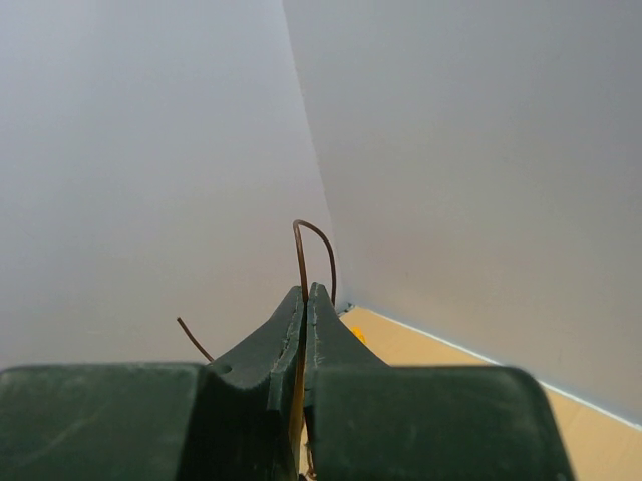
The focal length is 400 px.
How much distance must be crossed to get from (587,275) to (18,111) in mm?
822

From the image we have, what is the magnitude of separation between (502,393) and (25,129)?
0.713 m

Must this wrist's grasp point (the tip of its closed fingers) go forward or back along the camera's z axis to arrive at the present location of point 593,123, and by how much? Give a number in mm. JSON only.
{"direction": "forward", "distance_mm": 311}

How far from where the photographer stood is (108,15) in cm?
59.9

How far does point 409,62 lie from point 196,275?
0.531 m

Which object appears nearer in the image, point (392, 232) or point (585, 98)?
point (585, 98)

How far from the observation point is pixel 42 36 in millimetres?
556

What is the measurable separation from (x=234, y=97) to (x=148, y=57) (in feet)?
0.524

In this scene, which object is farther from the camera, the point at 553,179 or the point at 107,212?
the point at 107,212

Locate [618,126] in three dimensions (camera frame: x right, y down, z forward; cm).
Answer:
(33.5, -13.2, 44.4)

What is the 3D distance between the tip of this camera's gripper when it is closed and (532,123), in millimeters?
487

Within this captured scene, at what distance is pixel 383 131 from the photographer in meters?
0.708

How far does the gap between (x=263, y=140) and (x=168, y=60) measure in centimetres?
22.2

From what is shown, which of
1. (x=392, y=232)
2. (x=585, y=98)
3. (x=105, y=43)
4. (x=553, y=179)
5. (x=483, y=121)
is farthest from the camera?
(x=392, y=232)

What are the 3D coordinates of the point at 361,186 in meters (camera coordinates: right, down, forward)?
(0.079, -0.115, 0.812)

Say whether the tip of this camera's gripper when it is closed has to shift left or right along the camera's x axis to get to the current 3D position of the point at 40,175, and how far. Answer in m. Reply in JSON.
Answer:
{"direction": "left", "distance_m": 0.416}

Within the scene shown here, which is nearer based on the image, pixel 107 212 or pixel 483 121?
pixel 483 121

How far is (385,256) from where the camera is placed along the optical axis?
0.836 metres

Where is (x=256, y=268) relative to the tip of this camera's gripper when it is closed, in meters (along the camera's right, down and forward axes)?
(-0.136, 0.033, 0.692)

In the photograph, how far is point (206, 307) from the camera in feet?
2.573

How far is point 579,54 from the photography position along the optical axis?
442 millimetres

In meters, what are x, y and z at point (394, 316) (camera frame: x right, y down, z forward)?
(0.161, 0.164, 0.890)

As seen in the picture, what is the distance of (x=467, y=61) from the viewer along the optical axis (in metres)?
0.541

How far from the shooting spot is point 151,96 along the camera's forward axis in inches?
25.95

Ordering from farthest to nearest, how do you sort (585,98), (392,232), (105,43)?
(392,232) > (105,43) > (585,98)

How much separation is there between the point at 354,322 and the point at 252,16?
0.668 meters

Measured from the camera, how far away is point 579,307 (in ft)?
1.824
